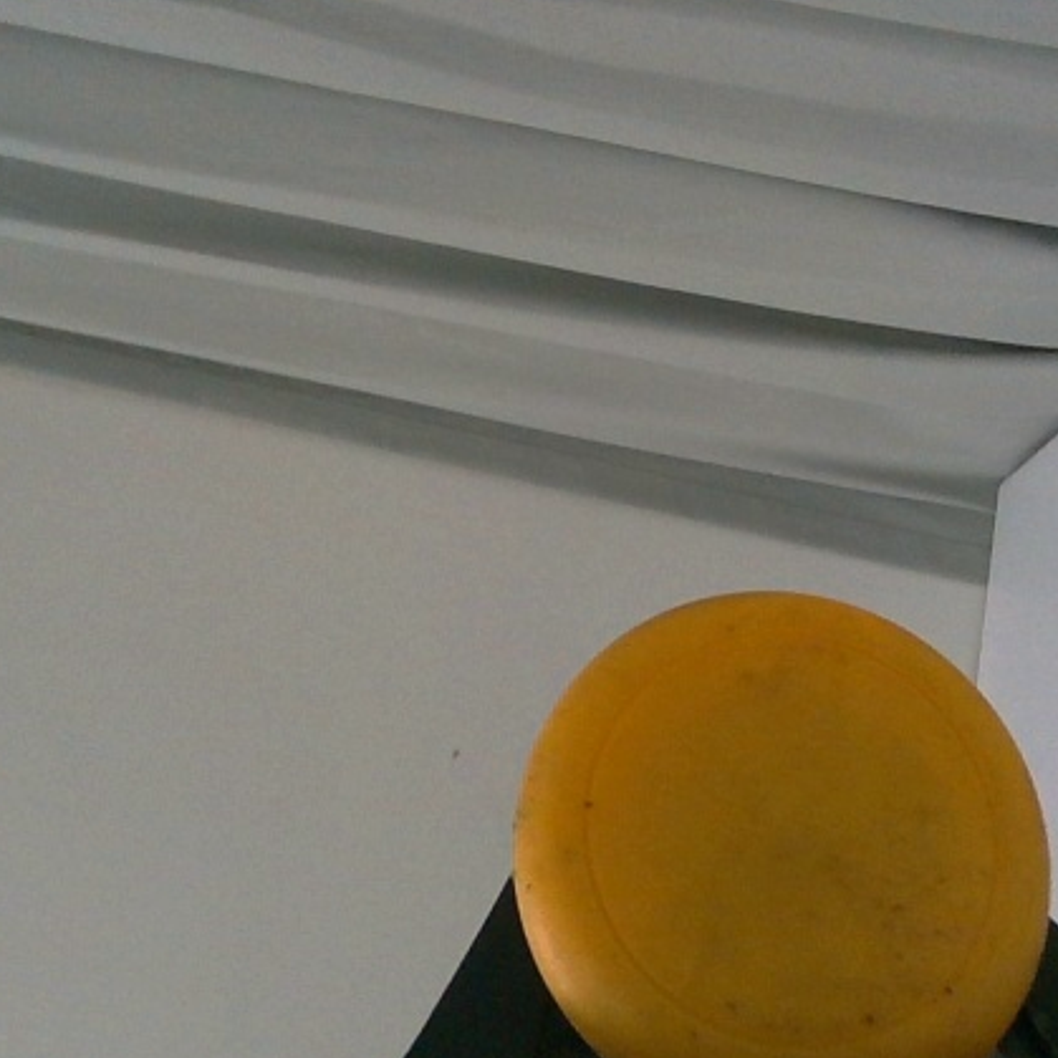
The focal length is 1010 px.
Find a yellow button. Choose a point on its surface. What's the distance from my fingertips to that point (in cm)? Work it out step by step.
Where the fingertips would meet: pixel (694, 806), depth ≈ 10.0 cm
Yellow button: pixel (784, 869), depth ≈ 6.5 cm
Forward = object depth − fingertip depth = 6.5 − 10.0 = -3.5 cm
Right of the fingertips ≈ 0.3 cm
Down from the fingertips ≈ -0.4 cm
Straight-line distance = √(forward² + right² + down²) = √((-3.5)² + 0.3² + (-0.4)²) = 3.5 cm
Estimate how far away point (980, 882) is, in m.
0.07
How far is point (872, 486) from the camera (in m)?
0.86
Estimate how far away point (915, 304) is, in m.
0.60
